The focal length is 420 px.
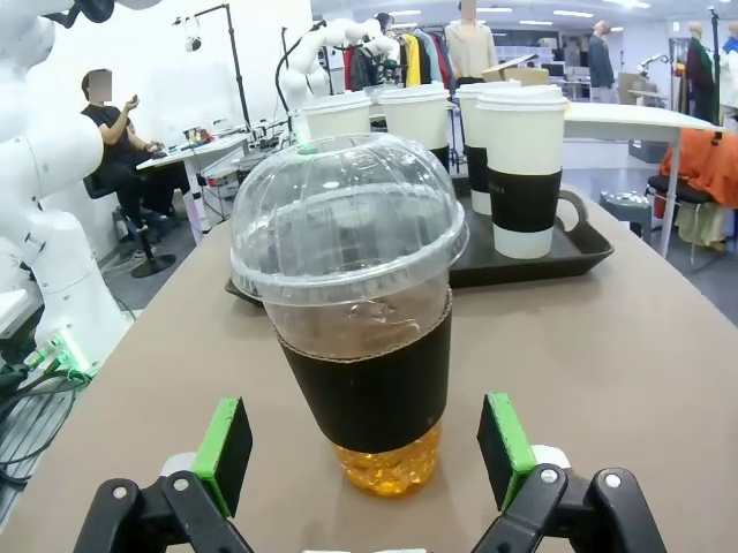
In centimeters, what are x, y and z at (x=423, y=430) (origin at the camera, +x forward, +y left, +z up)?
(17.9, -2.4, -6.4)

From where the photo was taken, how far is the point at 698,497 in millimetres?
157

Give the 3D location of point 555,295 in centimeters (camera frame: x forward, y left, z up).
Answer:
(35.4, -16.8, -0.7)

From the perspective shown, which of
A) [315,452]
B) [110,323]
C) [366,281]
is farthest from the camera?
[110,323]

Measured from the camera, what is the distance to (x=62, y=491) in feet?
0.702

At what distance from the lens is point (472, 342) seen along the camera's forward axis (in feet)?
1.037

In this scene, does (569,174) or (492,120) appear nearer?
(492,120)

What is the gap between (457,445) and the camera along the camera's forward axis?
0.233 m

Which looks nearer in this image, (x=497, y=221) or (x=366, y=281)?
(x=366, y=281)

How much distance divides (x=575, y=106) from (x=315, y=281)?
2024 mm

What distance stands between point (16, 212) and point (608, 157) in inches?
199.75

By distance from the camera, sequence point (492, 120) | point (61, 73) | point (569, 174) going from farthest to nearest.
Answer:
point (569, 174) > point (61, 73) > point (492, 120)

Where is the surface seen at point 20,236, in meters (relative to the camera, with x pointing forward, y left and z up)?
(0.443, 0.502, 0.074)

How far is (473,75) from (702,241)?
2.631 m

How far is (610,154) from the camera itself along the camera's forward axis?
4099 mm

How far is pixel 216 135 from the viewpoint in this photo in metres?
2.133

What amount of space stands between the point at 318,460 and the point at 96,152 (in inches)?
22.72

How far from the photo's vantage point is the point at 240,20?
2032 mm

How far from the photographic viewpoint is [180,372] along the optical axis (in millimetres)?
328

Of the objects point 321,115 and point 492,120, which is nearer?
point 492,120

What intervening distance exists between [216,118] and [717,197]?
9.609 ft

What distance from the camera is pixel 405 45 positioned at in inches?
130.11

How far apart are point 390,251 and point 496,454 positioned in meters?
0.069
